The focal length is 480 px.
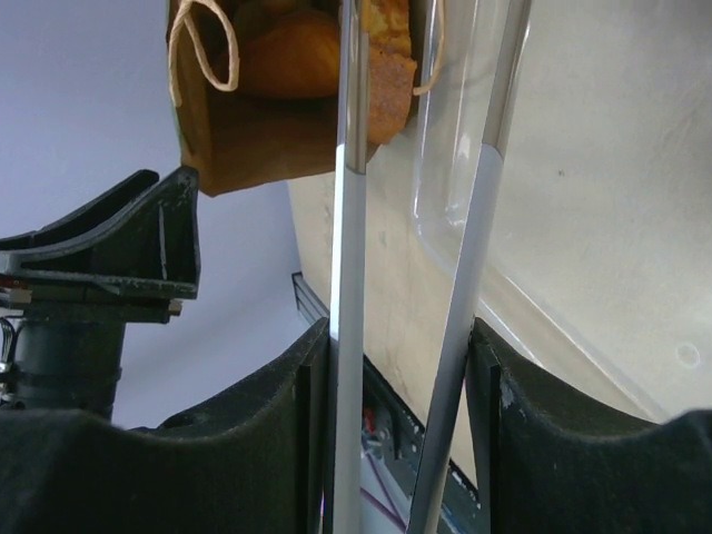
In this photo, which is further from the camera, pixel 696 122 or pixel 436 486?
pixel 696 122

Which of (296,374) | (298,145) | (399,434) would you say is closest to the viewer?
(296,374)

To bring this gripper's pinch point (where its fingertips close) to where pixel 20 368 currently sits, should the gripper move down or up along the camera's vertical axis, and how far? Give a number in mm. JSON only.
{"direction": "down", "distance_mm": 37}

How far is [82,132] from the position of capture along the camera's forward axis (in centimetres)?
66.3

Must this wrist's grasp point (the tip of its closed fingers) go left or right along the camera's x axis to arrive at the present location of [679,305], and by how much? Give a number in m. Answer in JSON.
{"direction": "right", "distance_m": 0.115}

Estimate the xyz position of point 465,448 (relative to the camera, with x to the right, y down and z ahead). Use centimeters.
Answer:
(9.4, 15.6, 40.2)

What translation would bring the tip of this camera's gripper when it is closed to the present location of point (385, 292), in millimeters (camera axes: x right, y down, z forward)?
(16, 7, 328)

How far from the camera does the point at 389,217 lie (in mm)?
424

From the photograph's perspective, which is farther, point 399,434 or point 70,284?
point 399,434

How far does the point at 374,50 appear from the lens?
0.288 metres

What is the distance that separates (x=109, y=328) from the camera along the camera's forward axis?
0.955 ft

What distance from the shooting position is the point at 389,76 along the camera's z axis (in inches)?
11.38

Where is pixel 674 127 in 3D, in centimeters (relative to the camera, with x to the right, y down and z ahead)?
(11.7, -5.1, 16.4)

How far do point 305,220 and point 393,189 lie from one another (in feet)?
1.034

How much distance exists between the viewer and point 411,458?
51.8 centimetres

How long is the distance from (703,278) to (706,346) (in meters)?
0.028

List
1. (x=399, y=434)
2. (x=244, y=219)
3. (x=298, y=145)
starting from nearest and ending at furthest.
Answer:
(x=298, y=145) → (x=399, y=434) → (x=244, y=219)

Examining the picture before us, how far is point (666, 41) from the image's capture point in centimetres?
16.0

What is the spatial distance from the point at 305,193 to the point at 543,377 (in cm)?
59.3

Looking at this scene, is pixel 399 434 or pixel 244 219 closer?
pixel 399 434

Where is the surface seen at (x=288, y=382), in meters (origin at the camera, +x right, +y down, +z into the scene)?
(-0.013, 0.022, 0.092)

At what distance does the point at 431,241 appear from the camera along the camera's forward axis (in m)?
0.363

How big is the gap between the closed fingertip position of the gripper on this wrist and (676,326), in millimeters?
121

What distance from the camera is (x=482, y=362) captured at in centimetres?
10.3

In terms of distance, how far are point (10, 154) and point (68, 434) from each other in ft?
2.453

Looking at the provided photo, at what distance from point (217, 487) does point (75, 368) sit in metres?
0.266

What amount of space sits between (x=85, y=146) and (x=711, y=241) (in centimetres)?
71.7
